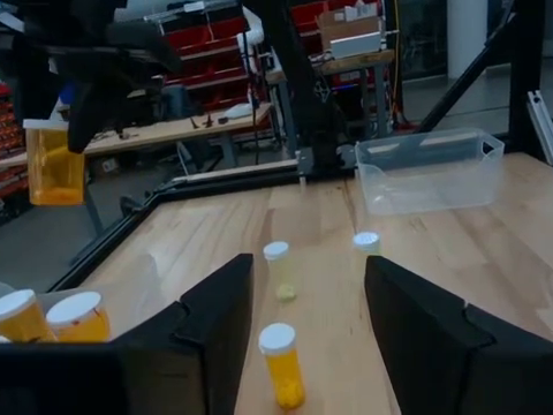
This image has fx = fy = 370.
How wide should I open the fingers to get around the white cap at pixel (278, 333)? 25 millimeters
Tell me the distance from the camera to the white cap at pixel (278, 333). 269 millimeters
